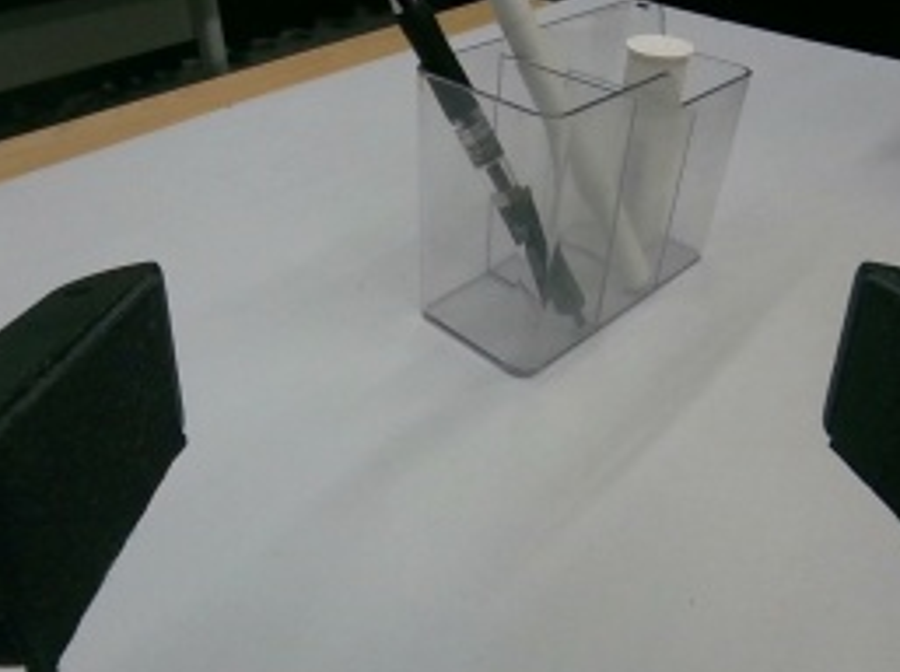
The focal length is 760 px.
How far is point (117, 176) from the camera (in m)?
0.404
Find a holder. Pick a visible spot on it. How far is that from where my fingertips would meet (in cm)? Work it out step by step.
Where the fingertips would meet: pixel (481, 299), depth: about 10.8 cm
Holder: pixel (604, 180), depth: about 25.1 cm
Ahead = object depth - fingertip depth = 25.1 - 10.8 = 14.3 cm
Right of the fingertips: about 4.7 cm
Down from the fingertips: about -4.6 cm
Distance = sqrt(ahead^2 + right^2 + down^2) = sqrt(14.3^2 + 4.7^2 + (-4.6)^2) = 15.7 cm
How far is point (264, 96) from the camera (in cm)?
54.3
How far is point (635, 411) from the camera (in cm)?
27.0
